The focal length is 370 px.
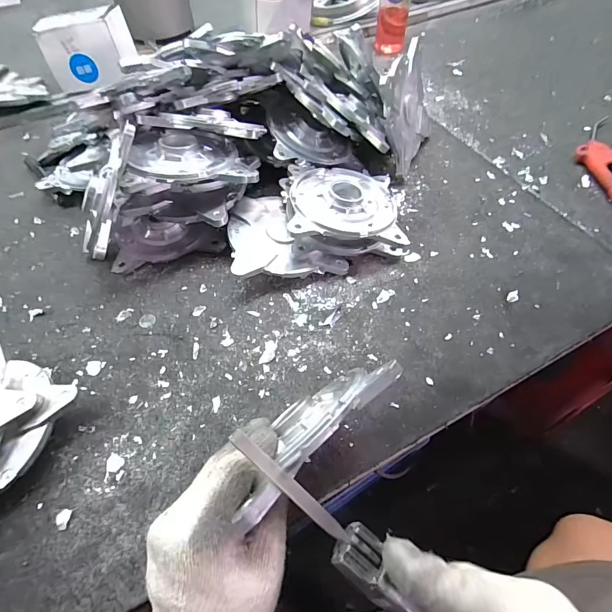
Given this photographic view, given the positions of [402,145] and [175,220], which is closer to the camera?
[175,220]

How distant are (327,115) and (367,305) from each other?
256 mm

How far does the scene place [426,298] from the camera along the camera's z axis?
1.493 ft

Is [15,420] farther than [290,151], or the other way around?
[290,151]

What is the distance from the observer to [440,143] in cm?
61.2

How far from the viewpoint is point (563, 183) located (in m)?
0.553

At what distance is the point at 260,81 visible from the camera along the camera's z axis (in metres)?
0.486

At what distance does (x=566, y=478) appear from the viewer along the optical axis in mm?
850

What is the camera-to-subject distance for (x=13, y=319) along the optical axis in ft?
1.456

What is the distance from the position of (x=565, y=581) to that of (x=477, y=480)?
0.514 meters

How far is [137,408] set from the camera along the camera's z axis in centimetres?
38.4

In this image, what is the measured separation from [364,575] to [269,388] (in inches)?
8.19

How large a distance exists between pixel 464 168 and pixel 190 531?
1.943 feet

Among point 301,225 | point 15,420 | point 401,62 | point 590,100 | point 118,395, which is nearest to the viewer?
point 15,420

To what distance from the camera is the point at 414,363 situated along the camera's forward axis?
40.8 cm

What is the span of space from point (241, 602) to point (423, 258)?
1.338ft

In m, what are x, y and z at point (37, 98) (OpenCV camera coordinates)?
(-0.470, -0.364, 0.654)

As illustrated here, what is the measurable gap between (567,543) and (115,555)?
0.525 metres

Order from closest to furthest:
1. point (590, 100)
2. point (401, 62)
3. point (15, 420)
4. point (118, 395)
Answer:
1. point (15, 420)
2. point (118, 395)
3. point (401, 62)
4. point (590, 100)

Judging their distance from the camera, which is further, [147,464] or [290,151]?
[290,151]

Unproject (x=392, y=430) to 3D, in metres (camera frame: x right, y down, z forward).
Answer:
(0.086, 0.124, 0.371)

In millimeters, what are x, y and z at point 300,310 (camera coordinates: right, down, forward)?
(-7, 6, 448)

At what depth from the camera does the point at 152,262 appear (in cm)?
48.1
